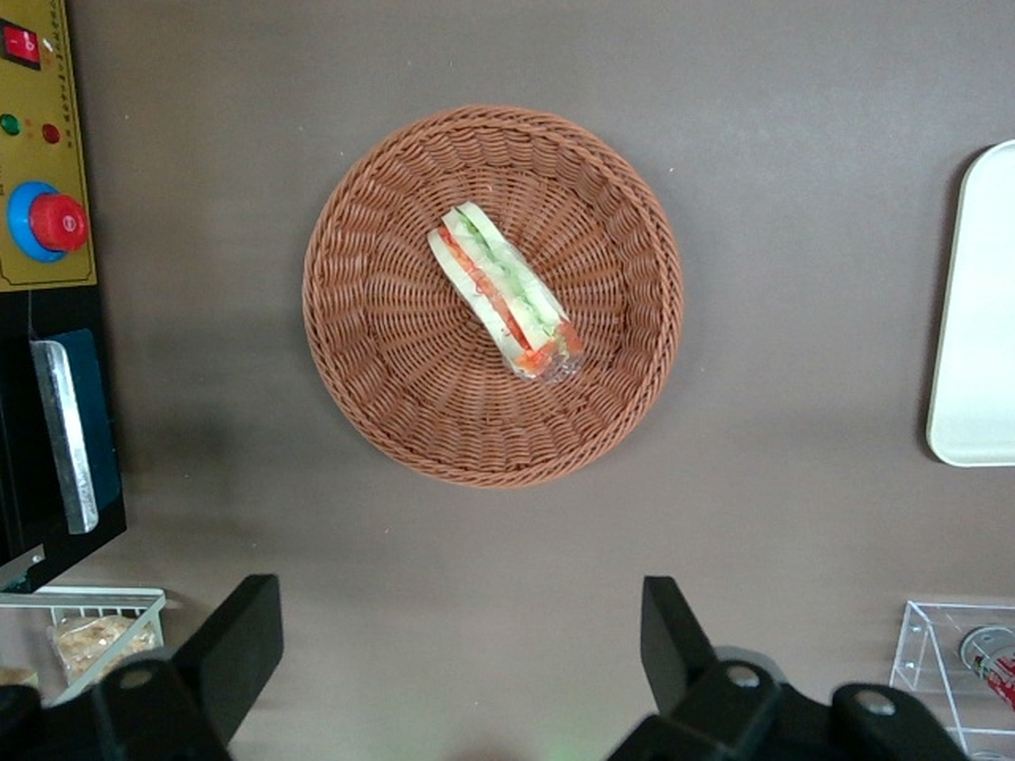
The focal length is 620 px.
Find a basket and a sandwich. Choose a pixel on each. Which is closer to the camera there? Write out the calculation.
Basket: at (381, 381), depth ≈ 52.7 cm
Sandwich: at (501, 290), depth ≈ 42.5 cm
Depths: 42.5 < 52.7
Closer: sandwich
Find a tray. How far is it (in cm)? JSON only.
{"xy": [971, 317], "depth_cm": 49.6}
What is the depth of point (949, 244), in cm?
48.9
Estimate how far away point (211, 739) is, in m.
0.09
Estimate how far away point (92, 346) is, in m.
0.50
